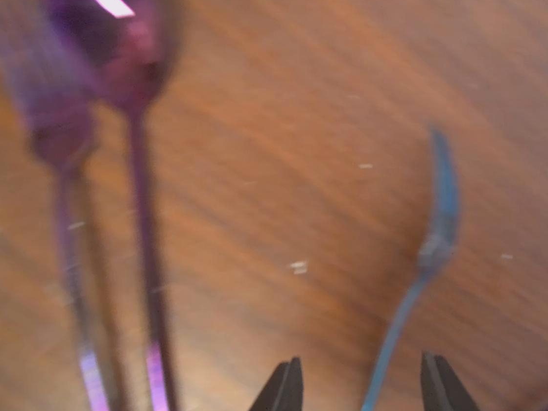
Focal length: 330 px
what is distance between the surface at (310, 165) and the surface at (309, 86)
1.3 in
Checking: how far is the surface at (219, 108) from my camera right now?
5.9 in
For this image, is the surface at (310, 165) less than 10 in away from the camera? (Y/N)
Y
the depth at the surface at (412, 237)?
5.2 in
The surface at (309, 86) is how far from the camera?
5.8 in
